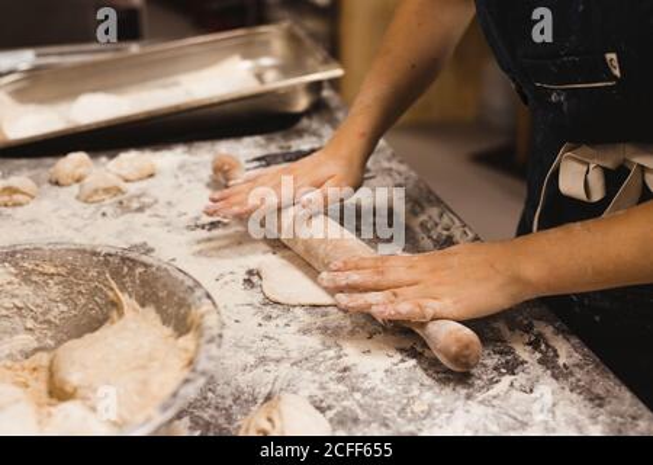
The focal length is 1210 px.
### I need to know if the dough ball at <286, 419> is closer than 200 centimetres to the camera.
Yes

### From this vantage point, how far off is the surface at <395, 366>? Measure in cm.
Approximately 119.2 centimetres.

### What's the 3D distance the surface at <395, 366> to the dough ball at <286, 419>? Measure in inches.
Straight line: 5.9 inches.

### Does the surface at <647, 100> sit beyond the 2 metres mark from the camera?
No

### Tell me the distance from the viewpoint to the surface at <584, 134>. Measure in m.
The camera is 1.321 metres from the surface at <584, 134>.

